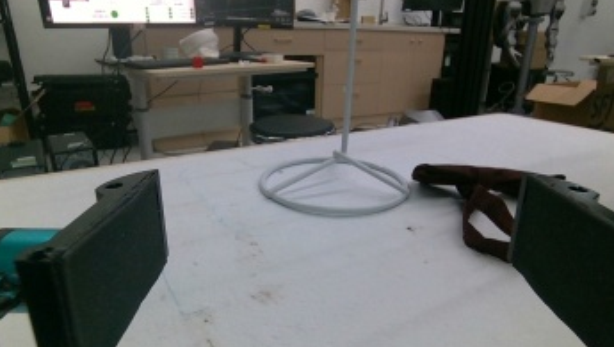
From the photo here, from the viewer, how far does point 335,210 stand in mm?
324

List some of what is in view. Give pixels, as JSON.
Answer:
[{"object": "bow tie", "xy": [479, 196]}]

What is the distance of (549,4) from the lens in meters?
2.130

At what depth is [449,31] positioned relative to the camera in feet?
9.073

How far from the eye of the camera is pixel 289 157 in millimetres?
474

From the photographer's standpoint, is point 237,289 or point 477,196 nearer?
point 237,289

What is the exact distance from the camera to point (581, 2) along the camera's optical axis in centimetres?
297.0

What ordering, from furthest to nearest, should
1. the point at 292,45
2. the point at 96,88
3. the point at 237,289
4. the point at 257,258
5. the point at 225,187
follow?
the point at 292,45 > the point at 96,88 > the point at 225,187 > the point at 257,258 > the point at 237,289

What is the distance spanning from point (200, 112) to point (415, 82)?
163.2cm

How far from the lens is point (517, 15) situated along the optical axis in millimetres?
2282

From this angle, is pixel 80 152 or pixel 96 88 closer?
pixel 80 152

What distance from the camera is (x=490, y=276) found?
240 mm

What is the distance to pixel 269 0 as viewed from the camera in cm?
181.9

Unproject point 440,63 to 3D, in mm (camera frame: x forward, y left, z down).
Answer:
(2829, -974, -807)

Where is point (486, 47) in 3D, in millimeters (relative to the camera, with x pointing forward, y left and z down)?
(1244, -578, -407)

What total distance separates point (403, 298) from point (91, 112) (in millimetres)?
2095

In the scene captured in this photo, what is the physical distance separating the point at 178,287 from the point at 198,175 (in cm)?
20.3

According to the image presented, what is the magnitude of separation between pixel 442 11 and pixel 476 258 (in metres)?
2.892
